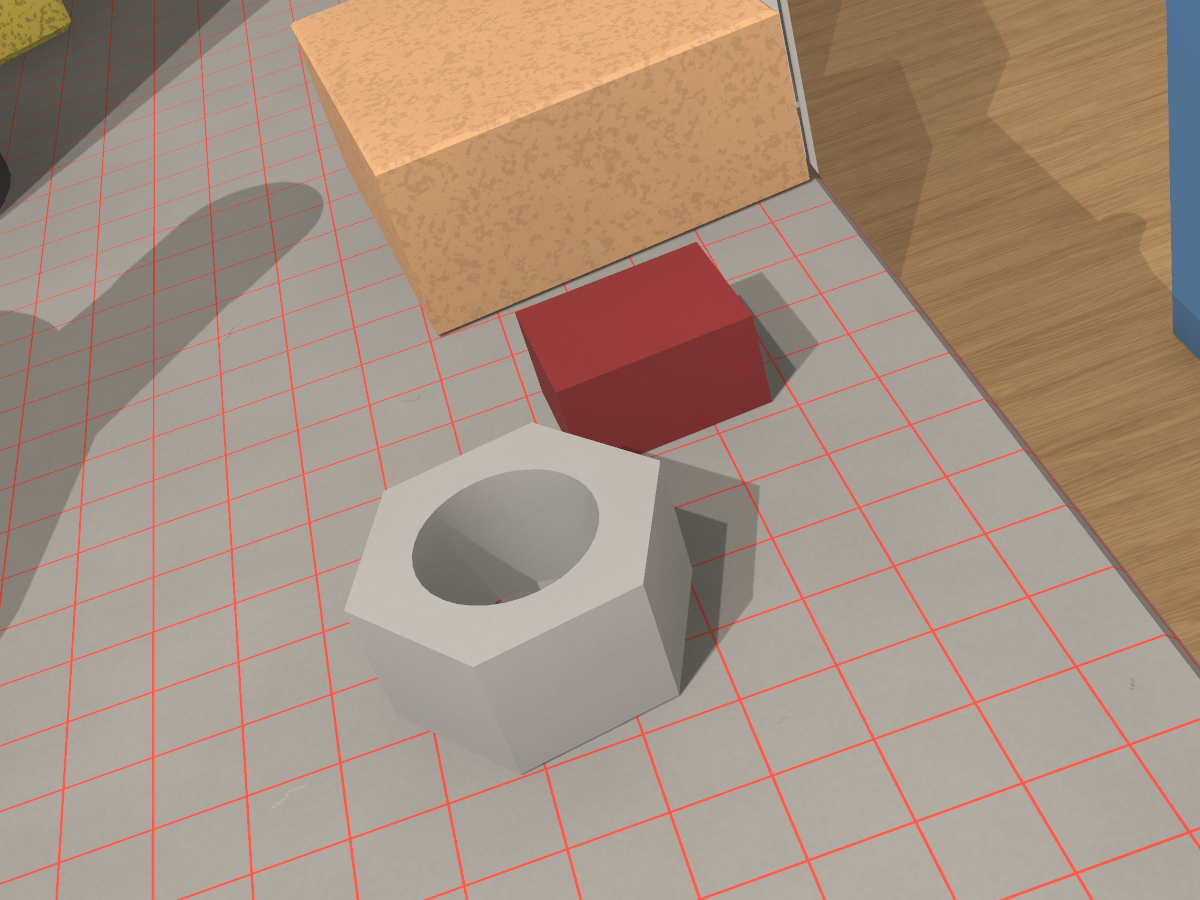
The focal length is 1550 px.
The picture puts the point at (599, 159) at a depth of 26.5 centimeters.
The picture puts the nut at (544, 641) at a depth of 18.2 centimeters.
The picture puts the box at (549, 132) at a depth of 25.9 centimeters.
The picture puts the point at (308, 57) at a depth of 29.8 centimeters.
